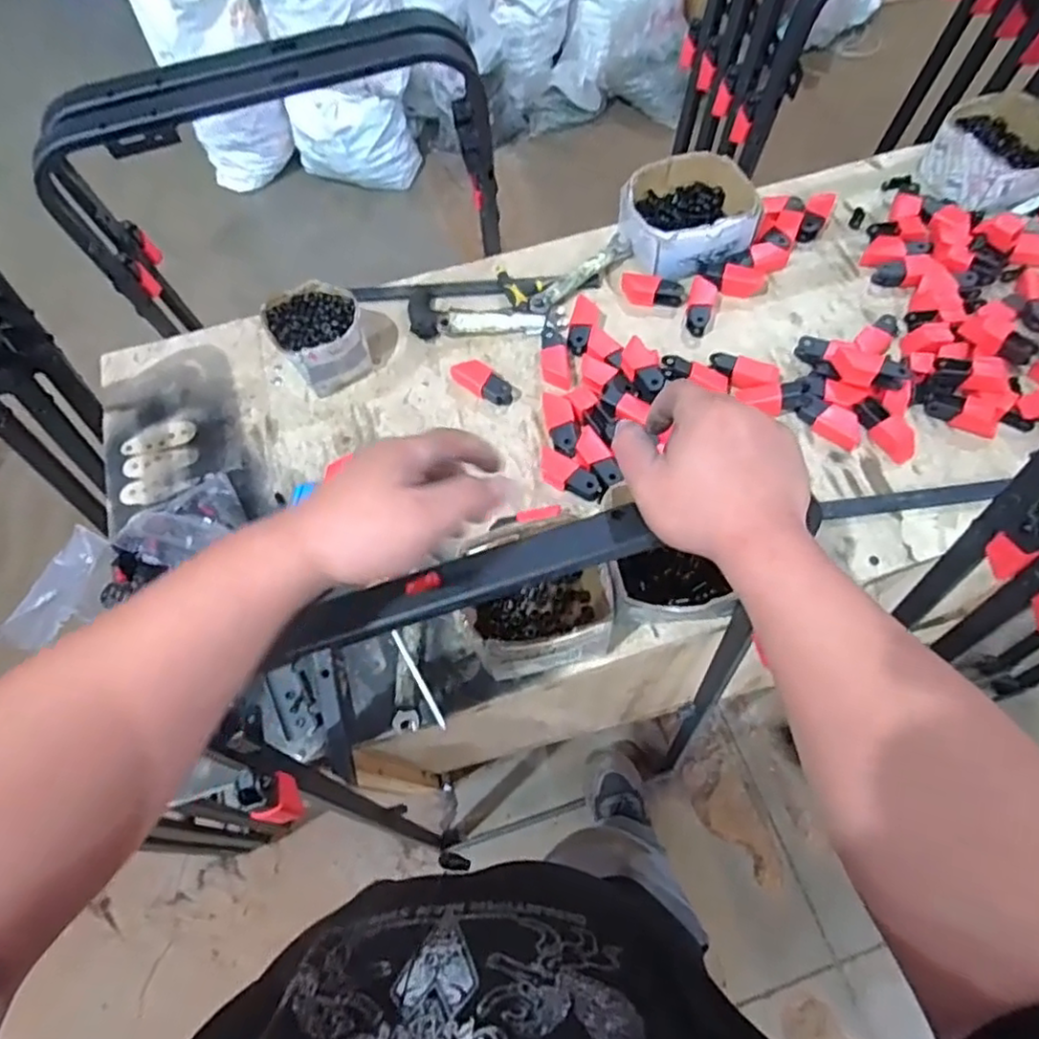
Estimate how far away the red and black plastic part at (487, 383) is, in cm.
86.3
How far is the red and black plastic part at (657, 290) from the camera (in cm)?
91.5
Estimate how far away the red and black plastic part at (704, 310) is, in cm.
90.9
